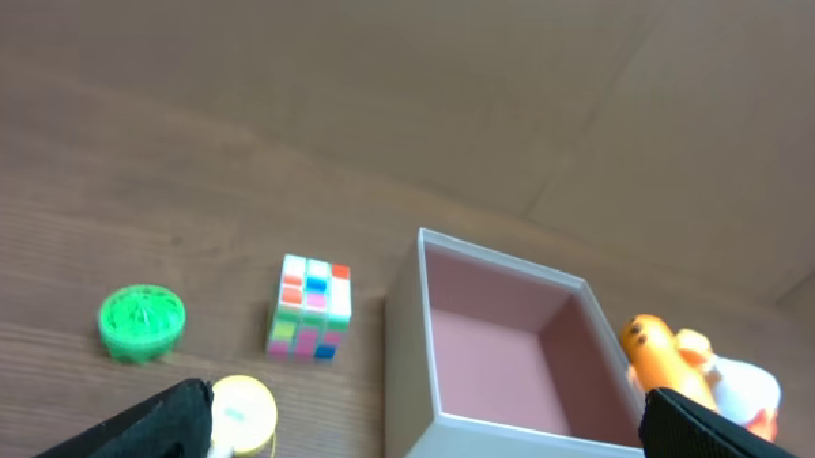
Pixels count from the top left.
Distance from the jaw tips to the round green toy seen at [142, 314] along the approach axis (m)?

0.181 m

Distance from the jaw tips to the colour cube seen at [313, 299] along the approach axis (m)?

0.212 m

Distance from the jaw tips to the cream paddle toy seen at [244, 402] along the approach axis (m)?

0.146 m

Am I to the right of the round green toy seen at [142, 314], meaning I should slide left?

yes

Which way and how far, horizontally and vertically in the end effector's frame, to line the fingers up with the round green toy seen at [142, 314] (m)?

left: 0.199 m, then down: 0.105 m

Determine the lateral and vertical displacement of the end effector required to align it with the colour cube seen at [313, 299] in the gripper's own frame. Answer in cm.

left: 8.7 cm, then down: 11.2 cm

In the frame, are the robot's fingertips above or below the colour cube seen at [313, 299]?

below

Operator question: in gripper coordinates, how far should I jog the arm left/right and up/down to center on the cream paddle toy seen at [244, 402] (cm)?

left: 12.3 cm, then down: 15.1 cm

